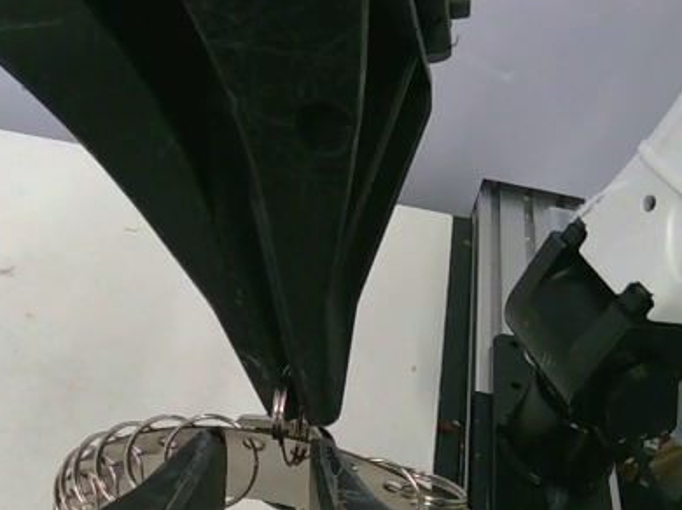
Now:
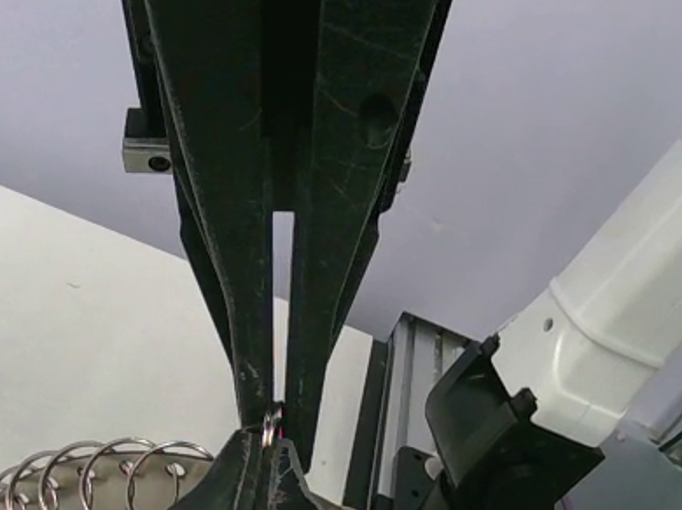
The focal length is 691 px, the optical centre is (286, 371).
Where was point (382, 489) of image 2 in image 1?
[479, 386]
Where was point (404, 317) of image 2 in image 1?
[485, 184]
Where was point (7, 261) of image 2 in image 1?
[64, 218]
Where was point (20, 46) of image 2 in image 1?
out of view
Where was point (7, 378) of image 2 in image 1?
[84, 342]
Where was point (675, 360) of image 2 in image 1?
out of view
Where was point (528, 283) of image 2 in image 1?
[623, 119]
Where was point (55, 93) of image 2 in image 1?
hidden
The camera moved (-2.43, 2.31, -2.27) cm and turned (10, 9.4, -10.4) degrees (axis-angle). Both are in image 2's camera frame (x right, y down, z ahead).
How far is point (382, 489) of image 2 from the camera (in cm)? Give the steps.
Match in image 1: (479, 386)
Lens distortion: small
With the camera's turn undone = (479, 386) rotated by (-10, -9.4, 10.4) degrees = (348, 530)
Parallax in y = 530 - 489 = 41 px
Pixels from centre = 530 - 371 = 159 px
Depth = (focal length * move down - pixels from centre * move ahead) / parallax = (691 * 2.31 - 159 * (-2.27)) / 41 = (1596.21 - (-360.93)) / 41 = 1957.14 / 41 = 47.7 cm
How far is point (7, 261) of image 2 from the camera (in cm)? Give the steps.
Match in image 1: (64, 218)
Lens distortion: small
With the camera's turn undone = (64, 218) rotated by (-10, -9.4, 10.4) degrees = (-38, 286)
Parallax in x = -38 - 7 = -45 px
Pixels from centre = -38 - 286 = -324 px
Depth = (focal length * move right - pixels from centre * move ahead) / parallax = (691 * (-2.43) - (-324) * (-2.27)) / (-45) = (-1679.13 - 735.48) / (-45) = -2414.61 / (-45) = 53.7 cm
